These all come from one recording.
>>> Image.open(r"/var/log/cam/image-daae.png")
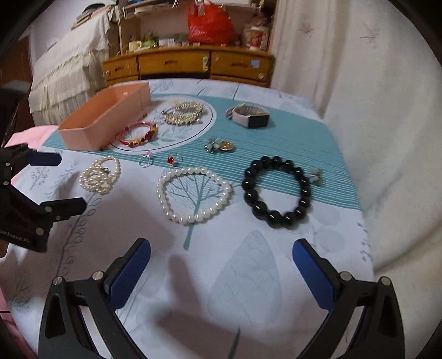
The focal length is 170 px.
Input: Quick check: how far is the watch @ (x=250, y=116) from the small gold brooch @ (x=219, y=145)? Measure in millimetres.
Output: 76
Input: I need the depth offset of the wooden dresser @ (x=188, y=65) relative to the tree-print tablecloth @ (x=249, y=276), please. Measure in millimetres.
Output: 664
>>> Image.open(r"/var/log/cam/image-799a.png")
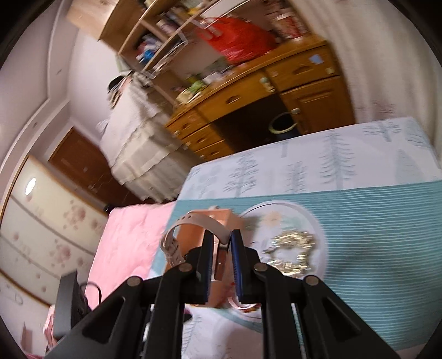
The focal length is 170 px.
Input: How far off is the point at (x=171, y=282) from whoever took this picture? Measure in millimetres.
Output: 67
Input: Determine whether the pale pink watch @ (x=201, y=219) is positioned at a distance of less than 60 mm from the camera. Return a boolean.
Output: False
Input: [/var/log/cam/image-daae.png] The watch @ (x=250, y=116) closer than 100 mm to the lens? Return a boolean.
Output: False
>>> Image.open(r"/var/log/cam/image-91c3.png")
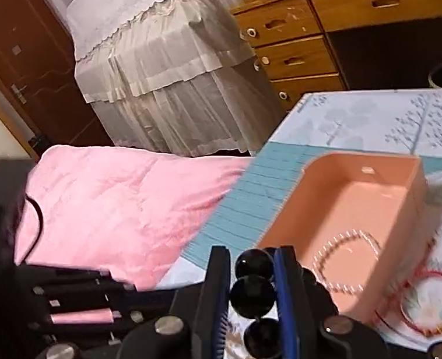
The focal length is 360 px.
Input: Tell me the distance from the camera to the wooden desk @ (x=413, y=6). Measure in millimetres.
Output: 797
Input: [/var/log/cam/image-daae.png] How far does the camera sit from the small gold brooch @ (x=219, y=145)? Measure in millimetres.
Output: 214
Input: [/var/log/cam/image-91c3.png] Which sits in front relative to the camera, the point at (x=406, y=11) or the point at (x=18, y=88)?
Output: point at (x=406, y=11)
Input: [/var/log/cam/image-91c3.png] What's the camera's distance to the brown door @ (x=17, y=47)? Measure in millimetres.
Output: 2892
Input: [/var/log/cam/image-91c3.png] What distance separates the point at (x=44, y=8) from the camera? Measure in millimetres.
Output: 2958
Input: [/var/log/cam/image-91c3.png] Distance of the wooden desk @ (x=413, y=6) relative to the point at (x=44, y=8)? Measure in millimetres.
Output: 3387
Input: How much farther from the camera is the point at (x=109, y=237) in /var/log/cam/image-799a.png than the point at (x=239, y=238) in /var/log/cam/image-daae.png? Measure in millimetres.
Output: 1252
